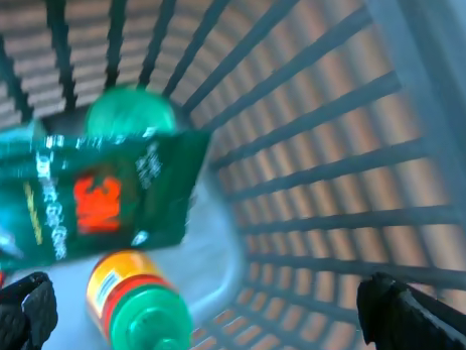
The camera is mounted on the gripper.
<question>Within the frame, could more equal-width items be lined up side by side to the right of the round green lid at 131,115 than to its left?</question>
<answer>yes</answer>
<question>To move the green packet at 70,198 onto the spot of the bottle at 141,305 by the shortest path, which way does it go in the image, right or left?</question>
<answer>right</answer>
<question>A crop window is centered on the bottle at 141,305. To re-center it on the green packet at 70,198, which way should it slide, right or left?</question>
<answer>left</answer>
